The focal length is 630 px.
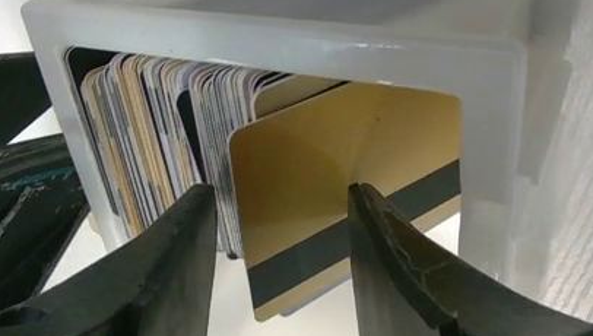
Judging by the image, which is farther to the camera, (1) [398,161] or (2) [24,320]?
(1) [398,161]

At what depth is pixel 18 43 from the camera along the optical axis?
0.952ft

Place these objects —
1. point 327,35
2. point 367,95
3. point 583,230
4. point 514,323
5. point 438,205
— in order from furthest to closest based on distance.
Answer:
point 583,230 > point 438,205 > point 367,95 > point 327,35 > point 514,323

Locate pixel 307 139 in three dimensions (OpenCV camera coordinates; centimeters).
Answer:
(0.2, -0.7, 14.4)

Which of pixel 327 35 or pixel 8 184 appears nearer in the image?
pixel 327 35

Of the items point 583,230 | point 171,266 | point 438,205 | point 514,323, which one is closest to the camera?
point 514,323

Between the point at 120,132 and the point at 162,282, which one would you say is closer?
the point at 162,282

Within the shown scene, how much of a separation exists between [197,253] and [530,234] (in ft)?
0.46

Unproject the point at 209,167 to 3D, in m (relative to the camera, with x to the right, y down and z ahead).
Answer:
(-0.021, 0.000, 0.152)

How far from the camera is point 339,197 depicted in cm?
15.5

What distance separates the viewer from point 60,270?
0.38 metres

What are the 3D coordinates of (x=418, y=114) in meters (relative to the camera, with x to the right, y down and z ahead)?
(0.030, -0.013, 0.154)

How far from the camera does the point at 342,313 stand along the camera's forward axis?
0.953 ft

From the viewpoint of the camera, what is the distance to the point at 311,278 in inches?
6.33

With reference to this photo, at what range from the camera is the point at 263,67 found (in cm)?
12.8

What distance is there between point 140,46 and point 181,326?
0.223 feet

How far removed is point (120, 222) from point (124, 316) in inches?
4.32

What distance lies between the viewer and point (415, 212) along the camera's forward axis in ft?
0.54

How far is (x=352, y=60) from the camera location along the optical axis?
117mm

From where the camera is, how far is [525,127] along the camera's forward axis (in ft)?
0.64

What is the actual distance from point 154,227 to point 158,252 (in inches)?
0.56

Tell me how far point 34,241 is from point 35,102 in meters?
0.06

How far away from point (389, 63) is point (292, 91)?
2.9 centimetres
